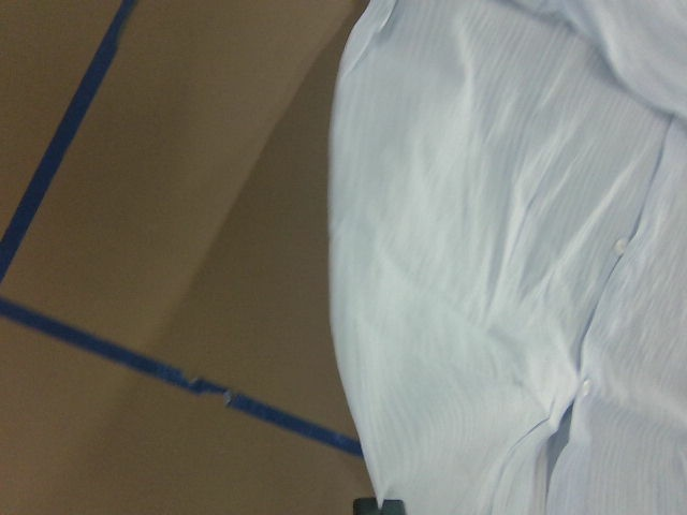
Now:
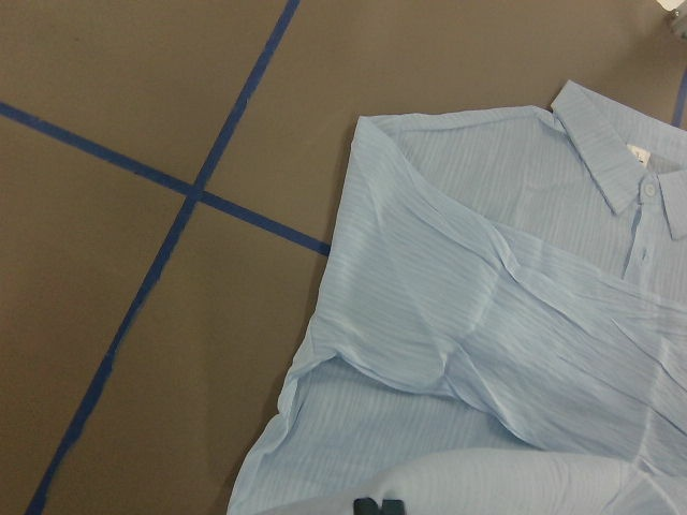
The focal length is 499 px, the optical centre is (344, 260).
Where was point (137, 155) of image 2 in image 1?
out of view
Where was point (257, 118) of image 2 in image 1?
out of view
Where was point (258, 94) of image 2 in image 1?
out of view
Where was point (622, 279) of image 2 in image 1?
out of view
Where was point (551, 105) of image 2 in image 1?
out of view
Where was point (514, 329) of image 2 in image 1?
out of view
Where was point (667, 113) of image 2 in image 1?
out of view
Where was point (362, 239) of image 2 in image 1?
out of view
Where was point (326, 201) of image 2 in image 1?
out of view
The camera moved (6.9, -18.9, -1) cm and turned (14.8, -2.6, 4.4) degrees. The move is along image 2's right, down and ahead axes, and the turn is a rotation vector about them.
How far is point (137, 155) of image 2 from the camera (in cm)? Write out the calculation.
Match in image 1: out of view, so can't triangulate
Depth by eye ≈ 40.1 cm
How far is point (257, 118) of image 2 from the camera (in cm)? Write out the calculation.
Match in image 1: out of view, so can't triangulate
Depth by eye ≈ 42.7 cm
